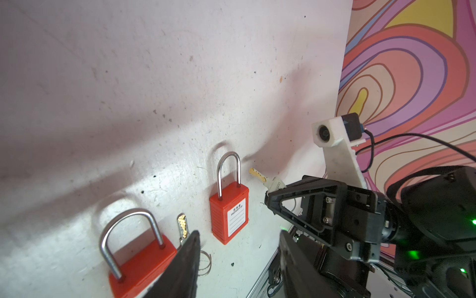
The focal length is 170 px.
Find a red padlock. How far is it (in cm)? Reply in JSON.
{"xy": [228, 202], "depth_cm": 15.8}
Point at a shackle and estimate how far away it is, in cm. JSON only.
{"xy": [136, 211], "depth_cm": 10.1}
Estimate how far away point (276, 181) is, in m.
0.194
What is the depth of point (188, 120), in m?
0.126
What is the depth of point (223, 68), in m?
0.140
